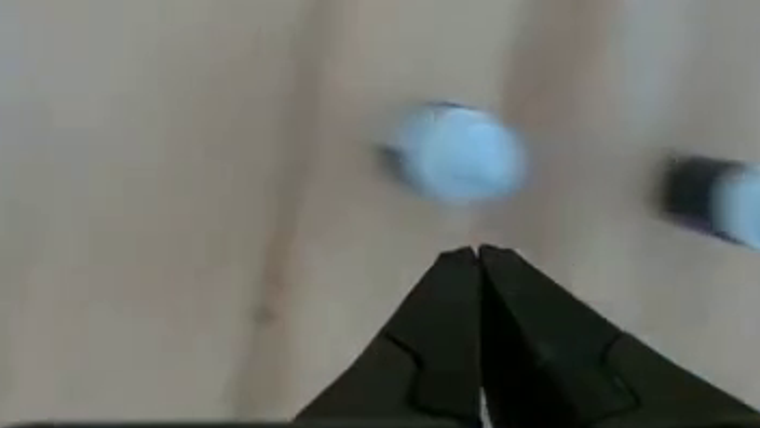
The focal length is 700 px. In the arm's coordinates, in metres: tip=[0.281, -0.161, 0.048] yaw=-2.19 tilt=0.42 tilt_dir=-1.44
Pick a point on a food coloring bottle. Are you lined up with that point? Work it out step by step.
Food coloring bottle: at (452, 152)
Going straight down, the gripper lands at: (376, 212)
Gap right in the image ≈ 0.004 m
Gap up in the image ≈ 0.017 m
Image right, in the arm's axes = (cos(yaw), sin(yaw)) = (cos(-2.19), sin(-2.19)) = (-0.580, -0.814)
Image up, in the arm's axes = (-sin(yaw), cos(yaw)) = (0.814, -0.580)
Move = gap right × image right + gap up × image up = 0.004 × (-0.580, -0.814) + 0.017 × (0.814, -0.580) = (0.012, -0.013) m
Target = tip + move = (0.281, -0.161) + (0.012, -0.013) = (0.293, -0.174) m
Length of the move = √(0.012² + (-0.013)²) = 0.018 m
Lined up (within 0.02 m)? 0.018 < 0.02, so yes
